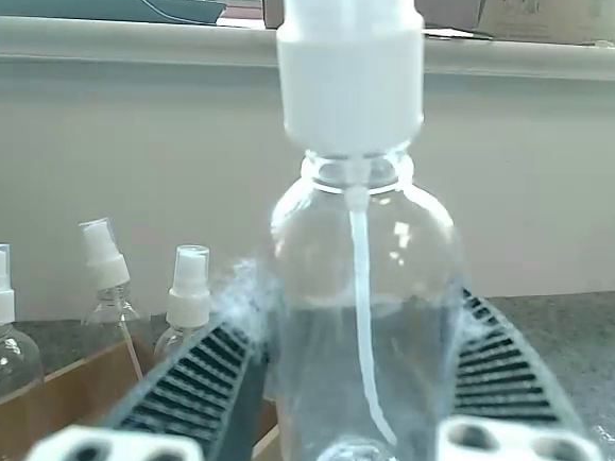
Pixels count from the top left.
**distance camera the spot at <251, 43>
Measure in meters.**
0.390 meters

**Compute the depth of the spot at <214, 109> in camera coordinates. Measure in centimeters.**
42.9 centimeters

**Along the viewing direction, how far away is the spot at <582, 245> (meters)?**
0.541 meters

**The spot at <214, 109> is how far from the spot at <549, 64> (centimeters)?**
30.5 centimeters

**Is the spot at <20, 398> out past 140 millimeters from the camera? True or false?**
true

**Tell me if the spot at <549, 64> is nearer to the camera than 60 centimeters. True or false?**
true

